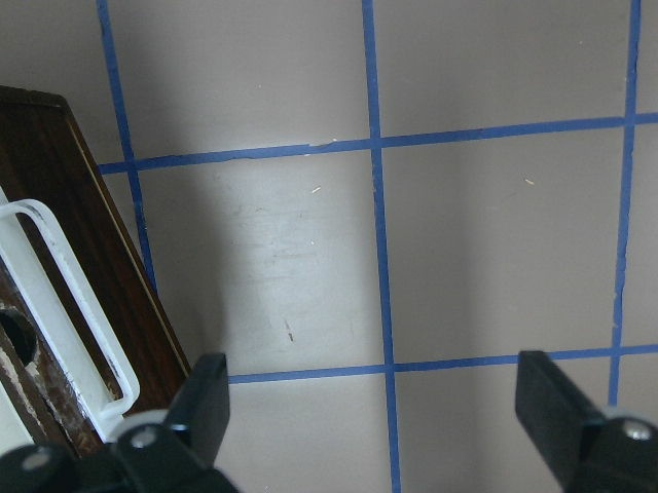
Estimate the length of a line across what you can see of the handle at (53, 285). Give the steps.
True size ≈ 16.2 cm
Opposite edges: (10, 202), (122, 416)
Size in the image = √((122 - 10)² + (416 - 202)²) = 242 px
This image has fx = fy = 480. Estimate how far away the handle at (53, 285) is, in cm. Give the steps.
Distance = focal length × true size / size in the image = 480 × 16.2 / 242 = 32.1 cm
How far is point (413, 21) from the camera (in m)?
0.428
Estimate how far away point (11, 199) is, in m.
0.334
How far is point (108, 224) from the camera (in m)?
0.444
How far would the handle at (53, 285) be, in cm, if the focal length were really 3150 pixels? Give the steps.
Distance = focal length × true size / size in the image = 3150 × 16.2 / 242 = 210.9 cm
